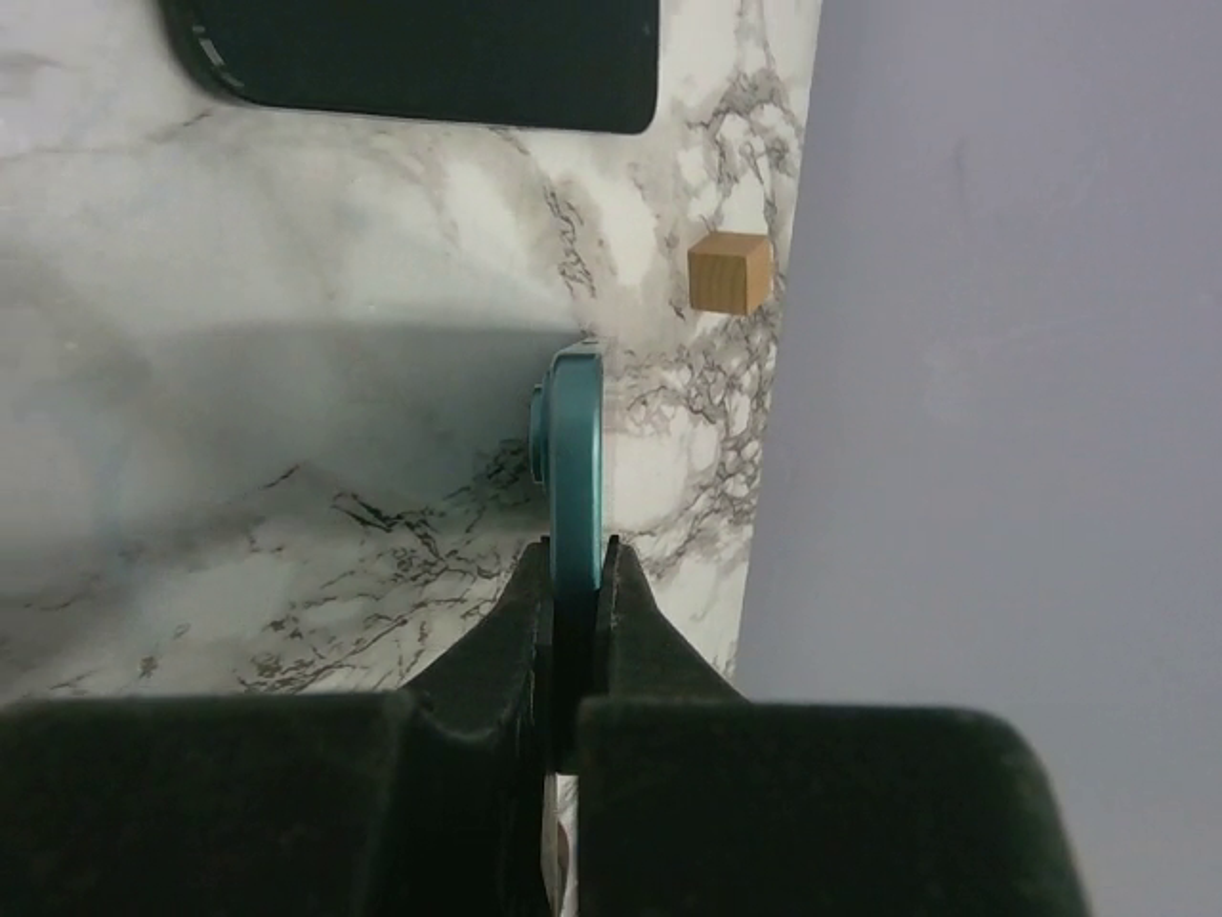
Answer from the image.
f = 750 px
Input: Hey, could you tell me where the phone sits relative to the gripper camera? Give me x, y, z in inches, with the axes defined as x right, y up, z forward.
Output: (-0.5, 4.1, 7.7)
